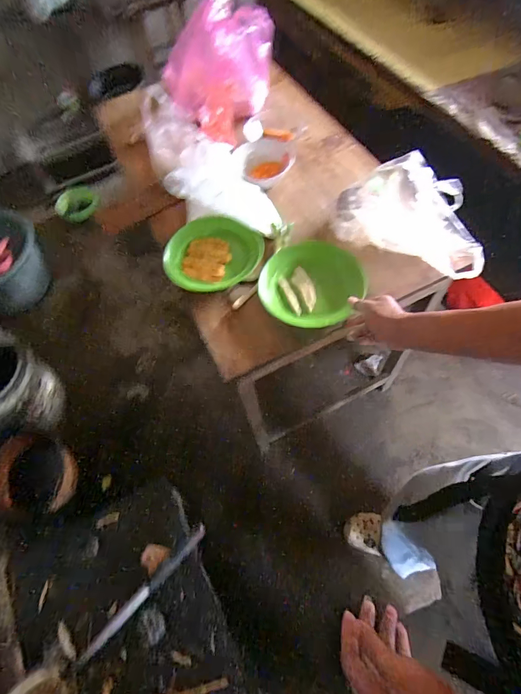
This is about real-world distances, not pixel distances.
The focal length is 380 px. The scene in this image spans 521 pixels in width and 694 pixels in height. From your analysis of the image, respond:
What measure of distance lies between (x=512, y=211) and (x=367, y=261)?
0.436 meters

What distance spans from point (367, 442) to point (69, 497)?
3.491ft

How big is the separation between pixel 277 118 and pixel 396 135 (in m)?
0.468

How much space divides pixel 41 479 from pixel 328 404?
1036mm

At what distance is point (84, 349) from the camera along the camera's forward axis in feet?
4.858

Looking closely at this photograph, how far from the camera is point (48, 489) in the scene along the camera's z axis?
1.281 m

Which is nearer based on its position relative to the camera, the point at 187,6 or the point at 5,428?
the point at 5,428

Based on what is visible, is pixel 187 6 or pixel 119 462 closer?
pixel 119 462

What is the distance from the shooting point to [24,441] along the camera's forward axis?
128.7 centimetres

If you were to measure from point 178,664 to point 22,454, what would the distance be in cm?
87.5

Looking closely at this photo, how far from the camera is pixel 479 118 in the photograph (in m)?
1.040

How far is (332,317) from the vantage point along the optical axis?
0.725 meters

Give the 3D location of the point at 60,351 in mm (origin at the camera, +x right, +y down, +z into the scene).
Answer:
(-762, 15, 1437)

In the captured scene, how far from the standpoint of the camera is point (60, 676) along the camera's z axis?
0.720 m

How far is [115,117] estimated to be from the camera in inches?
50.34

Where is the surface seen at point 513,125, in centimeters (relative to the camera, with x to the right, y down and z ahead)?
(69.2, -60.9, 103.4)

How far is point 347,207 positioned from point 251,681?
103.7 centimetres

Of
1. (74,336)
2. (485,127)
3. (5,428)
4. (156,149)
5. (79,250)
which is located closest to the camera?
(156,149)

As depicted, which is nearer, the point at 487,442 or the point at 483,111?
the point at 483,111

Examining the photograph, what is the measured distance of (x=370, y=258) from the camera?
824mm

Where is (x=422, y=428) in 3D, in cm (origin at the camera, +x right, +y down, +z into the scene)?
(61.5, 31.1, 143.2)

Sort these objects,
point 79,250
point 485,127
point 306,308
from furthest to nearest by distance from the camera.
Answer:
point 79,250, point 485,127, point 306,308

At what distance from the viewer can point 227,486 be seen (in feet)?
4.338
